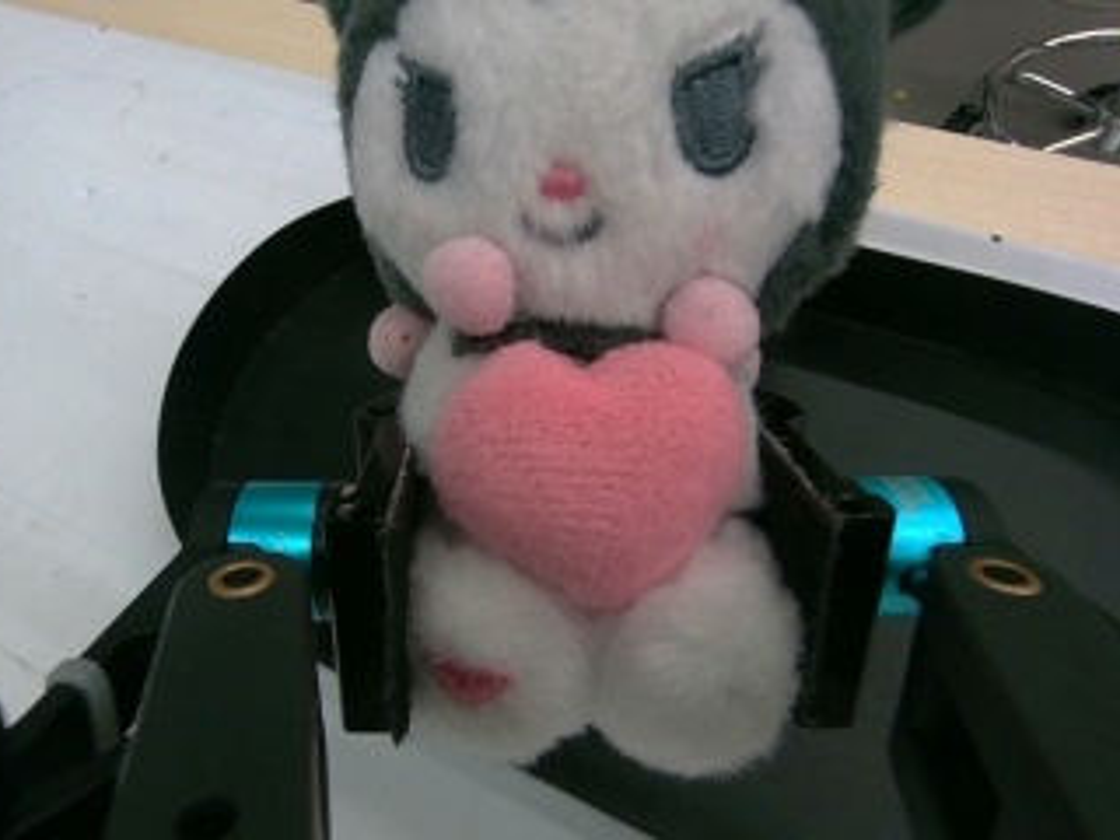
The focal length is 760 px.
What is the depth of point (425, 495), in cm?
8.6
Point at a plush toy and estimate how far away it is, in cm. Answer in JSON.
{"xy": [614, 148], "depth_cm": 7.3}
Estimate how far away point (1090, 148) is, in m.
0.975
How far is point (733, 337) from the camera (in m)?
0.077
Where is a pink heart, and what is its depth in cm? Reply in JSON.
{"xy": [593, 460], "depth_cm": 7.3}
